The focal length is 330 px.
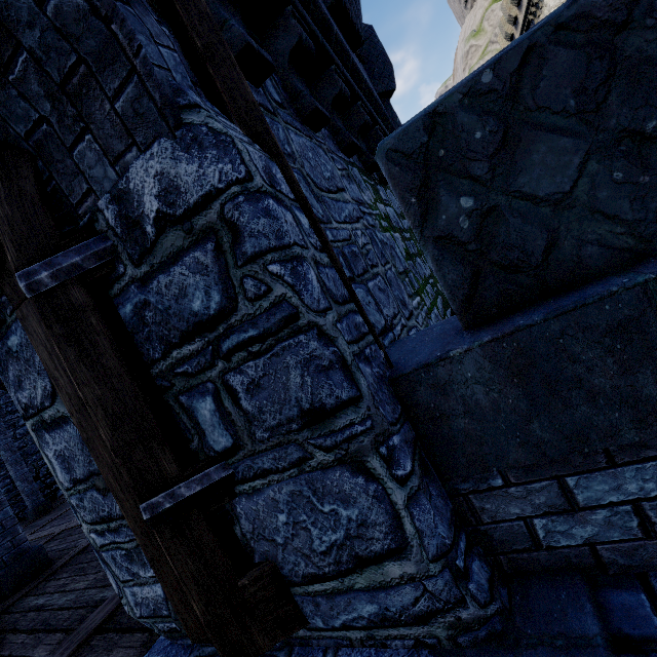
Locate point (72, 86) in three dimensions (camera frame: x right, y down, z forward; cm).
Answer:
(-103, -97, 132)

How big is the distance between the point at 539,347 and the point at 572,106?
92 cm

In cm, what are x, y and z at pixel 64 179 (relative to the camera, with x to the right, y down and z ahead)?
(-121, -68, 150)

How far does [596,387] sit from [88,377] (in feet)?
6.81

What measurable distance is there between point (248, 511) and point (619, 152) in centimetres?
212

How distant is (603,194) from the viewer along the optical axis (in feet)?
4.15

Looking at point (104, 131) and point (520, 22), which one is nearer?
point (104, 131)

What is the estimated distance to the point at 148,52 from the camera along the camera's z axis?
1220mm

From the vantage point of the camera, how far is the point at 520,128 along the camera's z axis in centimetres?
132

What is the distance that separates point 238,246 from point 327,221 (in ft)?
4.17

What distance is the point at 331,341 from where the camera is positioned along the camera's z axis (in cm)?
126

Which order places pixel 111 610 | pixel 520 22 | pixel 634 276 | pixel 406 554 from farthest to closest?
1. pixel 520 22
2. pixel 111 610
3. pixel 406 554
4. pixel 634 276

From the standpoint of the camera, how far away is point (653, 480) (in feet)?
3.84

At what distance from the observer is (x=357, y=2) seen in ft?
20.1

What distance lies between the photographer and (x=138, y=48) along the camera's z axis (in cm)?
120

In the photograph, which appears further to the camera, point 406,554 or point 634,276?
point 406,554

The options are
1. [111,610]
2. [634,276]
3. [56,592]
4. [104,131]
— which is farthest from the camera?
[56,592]

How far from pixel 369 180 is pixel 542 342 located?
4.10 meters

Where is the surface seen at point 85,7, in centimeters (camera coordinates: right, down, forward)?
(-86, -114, 117)

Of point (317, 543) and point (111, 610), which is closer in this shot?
point (317, 543)

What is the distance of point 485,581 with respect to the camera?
4.40 ft

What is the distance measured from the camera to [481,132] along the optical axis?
1.37 meters

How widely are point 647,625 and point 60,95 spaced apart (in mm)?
2911
